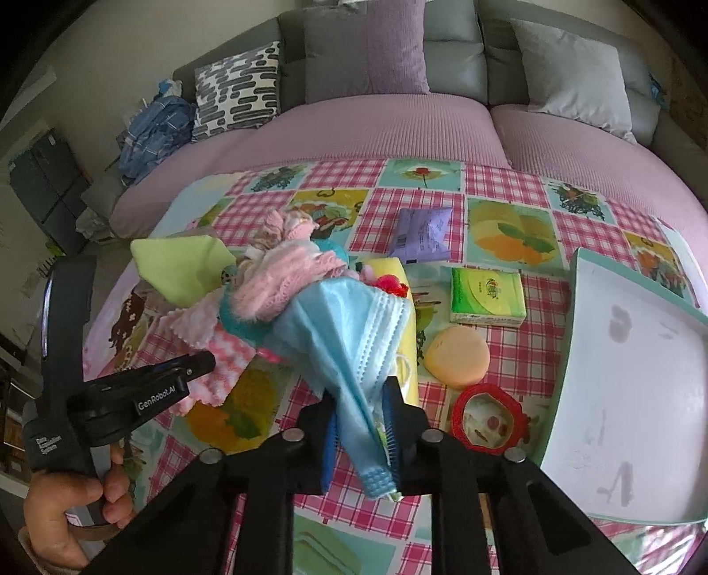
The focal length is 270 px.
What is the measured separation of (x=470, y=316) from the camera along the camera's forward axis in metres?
0.206

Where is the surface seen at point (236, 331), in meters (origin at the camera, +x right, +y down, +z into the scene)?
(-0.078, 0.012, 0.161)

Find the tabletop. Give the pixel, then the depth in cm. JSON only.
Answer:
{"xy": [508, 186], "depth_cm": 30.9}

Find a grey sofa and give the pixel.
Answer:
[442, 58]

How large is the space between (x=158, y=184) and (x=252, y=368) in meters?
0.924

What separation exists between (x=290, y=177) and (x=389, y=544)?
0.500m

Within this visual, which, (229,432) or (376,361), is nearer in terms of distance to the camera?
(376,361)

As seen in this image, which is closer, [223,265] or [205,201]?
[223,265]

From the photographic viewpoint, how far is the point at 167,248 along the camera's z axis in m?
0.227

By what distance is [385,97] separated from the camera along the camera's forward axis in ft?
2.005

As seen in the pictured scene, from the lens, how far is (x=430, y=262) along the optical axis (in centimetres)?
26.5

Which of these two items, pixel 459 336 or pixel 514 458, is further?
pixel 459 336

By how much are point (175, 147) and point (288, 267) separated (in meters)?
1.314

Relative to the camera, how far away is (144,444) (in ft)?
0.680

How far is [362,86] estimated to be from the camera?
24.69 inches

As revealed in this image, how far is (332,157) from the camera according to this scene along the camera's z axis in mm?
442

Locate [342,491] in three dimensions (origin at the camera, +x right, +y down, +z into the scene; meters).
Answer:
(-0.012, 0.132, 0.170)

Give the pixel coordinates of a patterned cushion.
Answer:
[239,84]

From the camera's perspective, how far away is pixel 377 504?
0.161 meters

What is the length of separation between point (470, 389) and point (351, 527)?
13.4cm
